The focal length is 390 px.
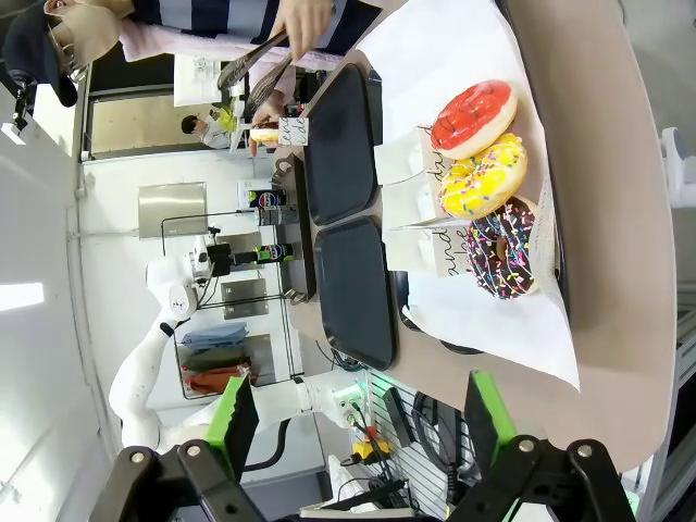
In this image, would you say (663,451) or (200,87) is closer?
(663,451)

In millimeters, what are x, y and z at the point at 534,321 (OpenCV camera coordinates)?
(170, 48, 332)

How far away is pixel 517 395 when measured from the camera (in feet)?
1.255

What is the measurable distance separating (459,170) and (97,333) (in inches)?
109.67

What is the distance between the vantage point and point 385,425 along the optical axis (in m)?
1.036

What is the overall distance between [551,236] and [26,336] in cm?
223.1

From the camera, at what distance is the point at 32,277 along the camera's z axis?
164.4cm

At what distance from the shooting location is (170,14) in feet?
1.904

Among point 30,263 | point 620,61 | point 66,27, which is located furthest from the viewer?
point 30,263

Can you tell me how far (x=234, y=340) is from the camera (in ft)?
9.004

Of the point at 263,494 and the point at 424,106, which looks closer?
the point at 424,106

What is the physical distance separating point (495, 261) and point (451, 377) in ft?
0.714

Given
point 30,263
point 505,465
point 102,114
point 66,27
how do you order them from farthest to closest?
point 102,114
point 30,263
point 66,27
point 505,465

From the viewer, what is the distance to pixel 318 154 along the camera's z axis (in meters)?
0.853

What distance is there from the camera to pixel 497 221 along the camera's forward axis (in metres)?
0.328

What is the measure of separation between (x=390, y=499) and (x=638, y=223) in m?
0.953

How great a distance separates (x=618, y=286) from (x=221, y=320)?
107.69 inches

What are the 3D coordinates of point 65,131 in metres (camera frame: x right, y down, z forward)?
(-1.978, -0.962, 2.125)

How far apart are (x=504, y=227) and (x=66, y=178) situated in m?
2.727

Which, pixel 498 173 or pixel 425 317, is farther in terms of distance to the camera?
pixel 425 317

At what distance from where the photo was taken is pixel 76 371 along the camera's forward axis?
2032mm

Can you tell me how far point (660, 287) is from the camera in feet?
0.751

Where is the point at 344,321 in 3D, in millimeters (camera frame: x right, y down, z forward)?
(-10, 110, 822)
